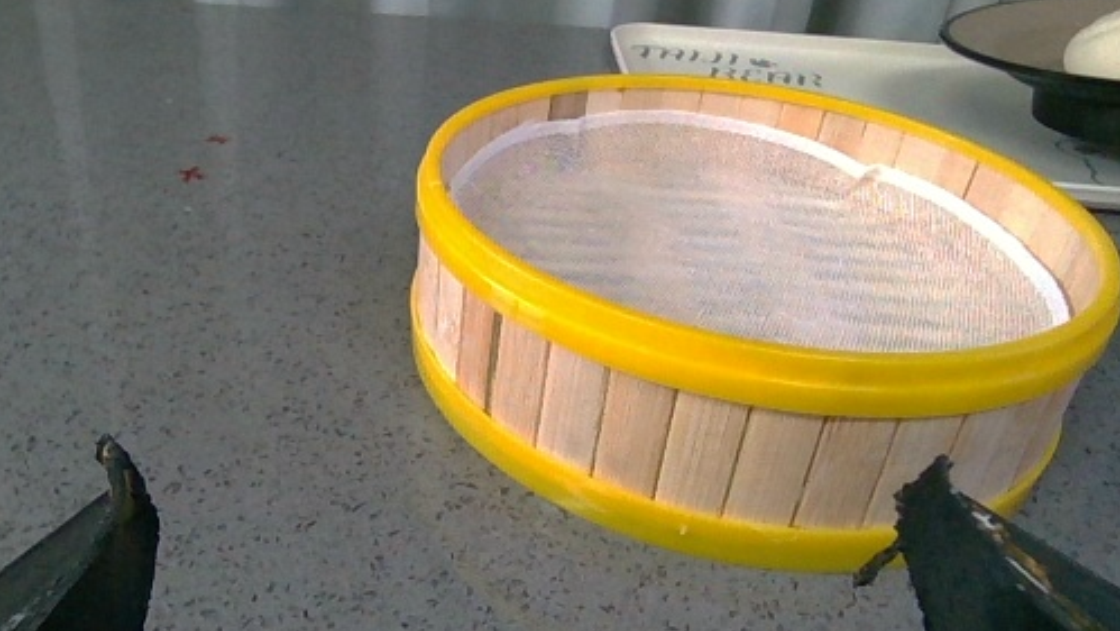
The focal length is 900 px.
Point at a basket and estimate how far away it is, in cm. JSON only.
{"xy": [690, 436], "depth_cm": 22.3}
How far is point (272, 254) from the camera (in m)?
0.374
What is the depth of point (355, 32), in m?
0.699
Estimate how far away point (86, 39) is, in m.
0.651
